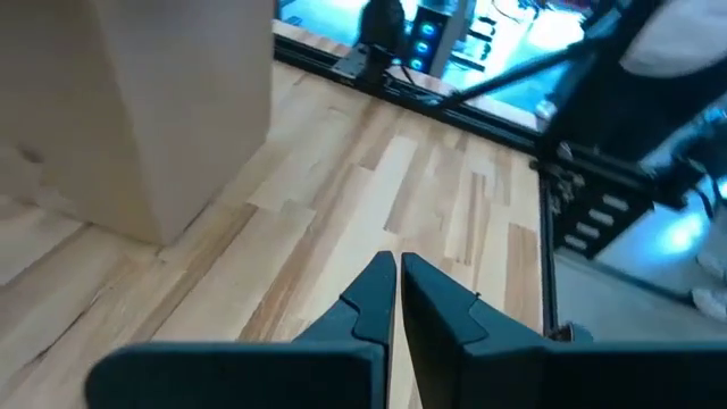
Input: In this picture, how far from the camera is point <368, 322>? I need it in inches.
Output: 2.5in
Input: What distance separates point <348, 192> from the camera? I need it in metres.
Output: 0.537m
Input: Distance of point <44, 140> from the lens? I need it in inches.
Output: 12.7in
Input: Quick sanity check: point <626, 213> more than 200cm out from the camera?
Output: no
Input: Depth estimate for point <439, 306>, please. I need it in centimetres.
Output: 7.1cm
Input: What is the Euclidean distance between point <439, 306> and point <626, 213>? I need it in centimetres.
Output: 81.2cm
